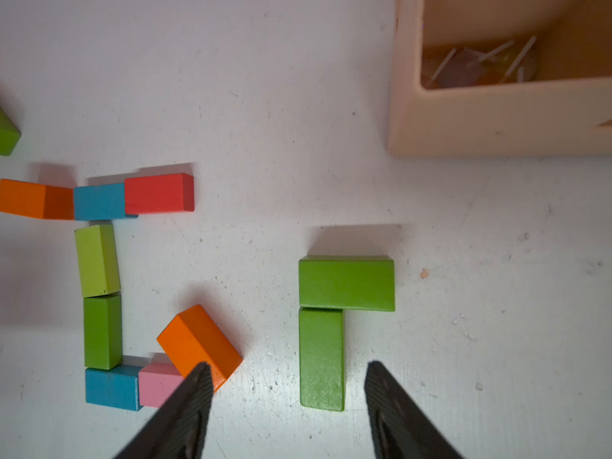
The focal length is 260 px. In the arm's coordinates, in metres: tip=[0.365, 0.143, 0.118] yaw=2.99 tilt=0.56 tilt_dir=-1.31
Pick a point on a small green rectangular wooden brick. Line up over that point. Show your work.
Small green rectangular wooden brick: at (320, 322)
Going straight down, the gripper lands at: (321, 316)
Gap right in the picture ≈ 0.000 m
Gap up in the picture ≈ -0.004 m
Picture right, in the arm's axes = (cos(yaw), sin(yaw)) = (cos(2.99), sin(2.99)) = (-0.989, 0.151)
Picture up, in the arm's axes = (-sin(yaw), cos(yaw)) = (-0.151, -0.989)
Move = gap right · picture right + gap up · picture up = 0.000 · (-0.989, 0.151) + (-0.004) · (-0.151, -0.989) = (0.001, 0.004) m
New position = tip + move = (0.365, 0.143) + (0.001, 0.004) = (0.366, 0.147) m
Distance to move = √(0.001² + 0.004²) = 0.004 m
Lined up before the move (within 0.02 m)? 0.004 < 0.02, so yes
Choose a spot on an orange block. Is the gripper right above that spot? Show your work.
Orange block: at (193, 341)
Going straight down, the gripper lands at: (321, 316)
Gap right in the picture ≈ -0.096 m
Gap up in the picture ≈ -0.026 m
Picture right, in the arm's axes = (cos(yaw), sin(yaw)) = (cos(2.99), sin(2.99)) = (-0.989, 0.151)
Picture up, in the arm's axes = (-sin(yaw), cos(yaw)) = (-0.151, -0.989)
Move = gap right · picture right + gap up · picture up = -0.096 · (-0.989, 0.151) + (-0.026) · (-0.151, -0.989) = (0.099, 0.011) m
New position = tip + move = (0.365, 0.143) + (0.099, 0.011) = (0.464, 0.154) m
Distance to move = √(0.099² + 0.011²) = 0.100 m
Lined up (within 0.02 m)? 0.100 ≥ 0.02, so no
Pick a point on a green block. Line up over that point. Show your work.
Green block: at (340, 282)
Going straight down, the gripper lands at: (321, 316)
Gap right in the picture ≈ 0.013 m
Gap up in the picture ≈ 0.021 m
Picture right, in the arm's axes = (cos(yaw), sin(yaw)) = (cos(2.99), sin(2.99)) = (-0.989, 0.151)
Picture up, in the arm's axes = (-sin(yaw), cos(yaw)) = (-0.151, -0.989)
Move = gap right · picture right + gap up · picture up = 0.013 · (-0.989, 0.151) + 0.021 · (-0.151, -0.989) = (-0.016, -0.019) m
New position = tip + move = (0.365, 0.143) + (-0.016, -0.019) = (0.349, 0.124) m
Distance to move = √((-0.016)² + (-0.019)²) = 0.025 m
Lined up before the move (within 0.02 m)? 0.025 ≥ 0.02, so no
